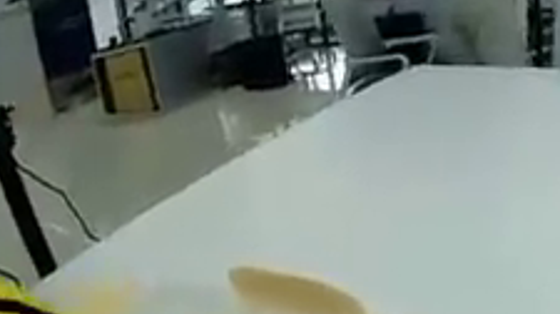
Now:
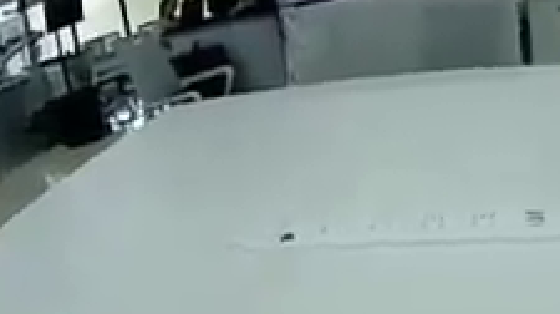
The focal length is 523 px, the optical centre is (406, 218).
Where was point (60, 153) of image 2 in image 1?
[237, 94]
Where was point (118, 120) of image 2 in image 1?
[300, 71]
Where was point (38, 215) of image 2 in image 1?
[273, 161]
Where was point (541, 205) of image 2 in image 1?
out of view
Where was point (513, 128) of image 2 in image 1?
out of view
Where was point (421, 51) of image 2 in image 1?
out of view
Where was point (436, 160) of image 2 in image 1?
out of view
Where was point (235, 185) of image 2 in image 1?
[528, 170]
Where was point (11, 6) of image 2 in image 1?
out of view
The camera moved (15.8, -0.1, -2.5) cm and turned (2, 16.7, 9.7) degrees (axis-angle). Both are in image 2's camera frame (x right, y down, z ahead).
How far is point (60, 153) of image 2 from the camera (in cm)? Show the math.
In image 1: (237, 94)
Lens distortion: too large to triangulate
Estimated depth: about 351.8 cm
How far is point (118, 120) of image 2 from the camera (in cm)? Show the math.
In image 1: (300, 71)
Lens distortion: too large to triangulate
Estimated depth: about 375.0 cm
